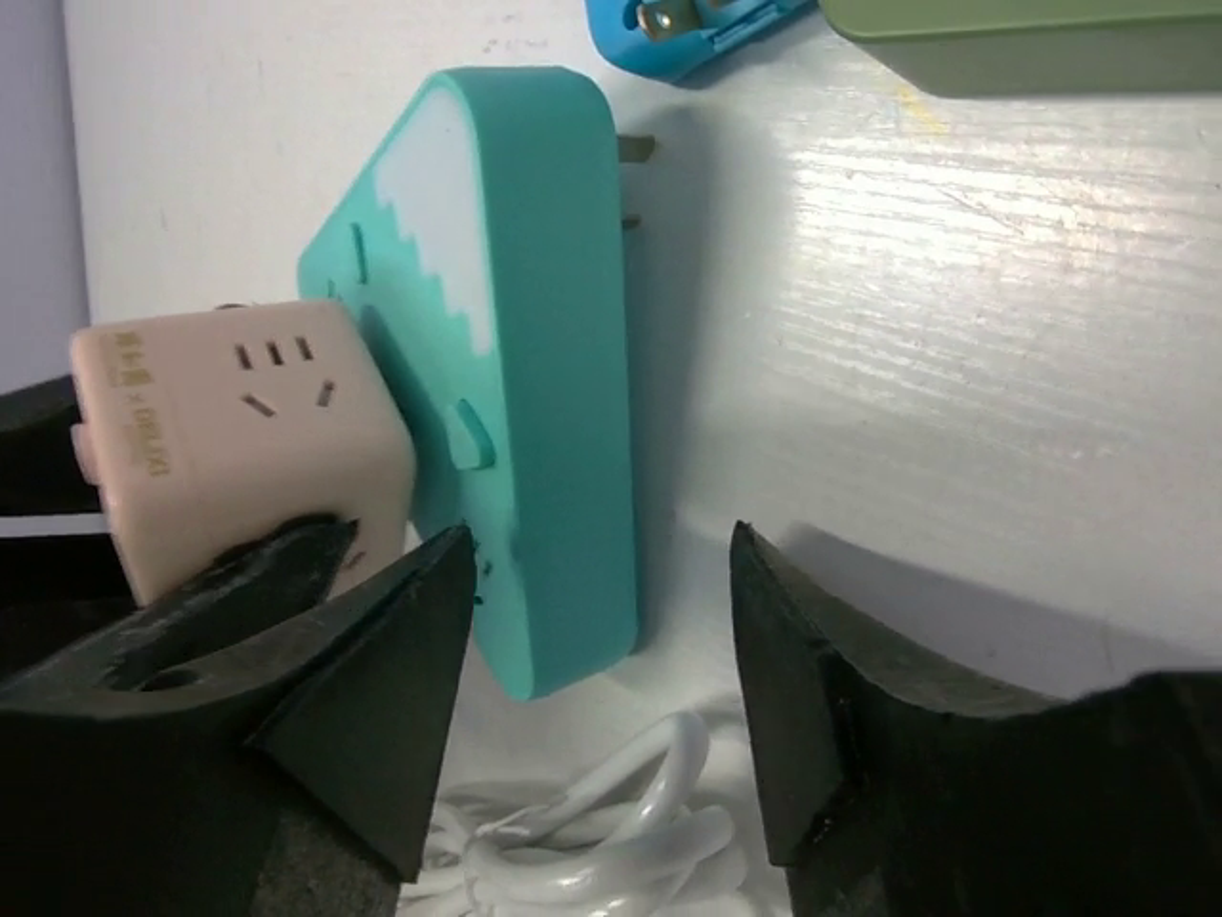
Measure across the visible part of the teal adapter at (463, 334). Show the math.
Actual span ≈ 12.2 cm
Opposite edges: (451, 70), (479, 648)
Span in pixels = √((479 - 451)² + (648 - 70)²) = 579 px
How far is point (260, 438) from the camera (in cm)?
14.8
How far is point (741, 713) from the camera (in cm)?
16.5
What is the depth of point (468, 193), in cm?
12.6
